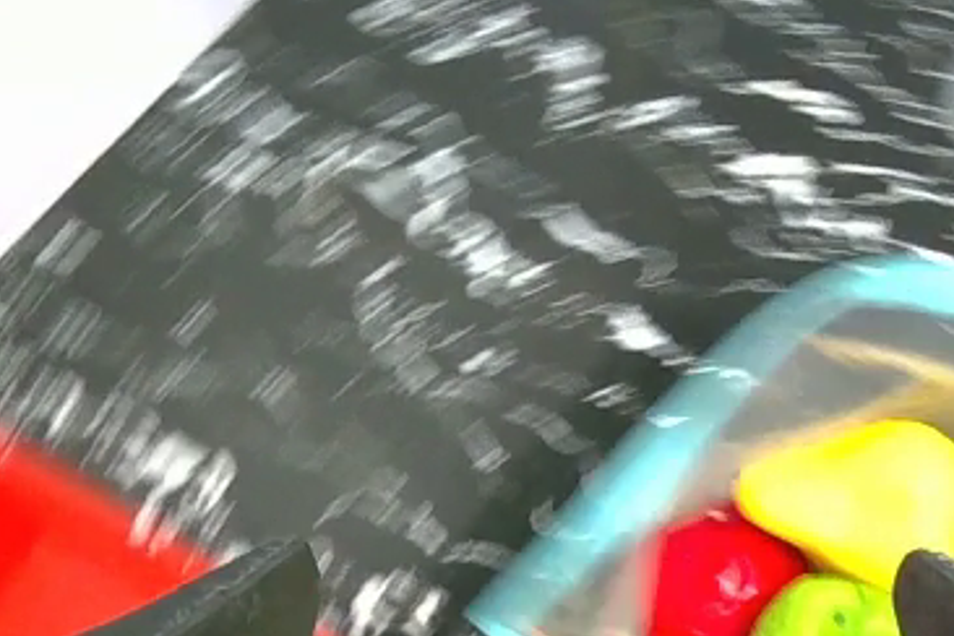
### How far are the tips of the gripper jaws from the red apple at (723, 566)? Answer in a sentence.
The red apple at (723, 566) sits 0.253 m from the gripper's fingertips.

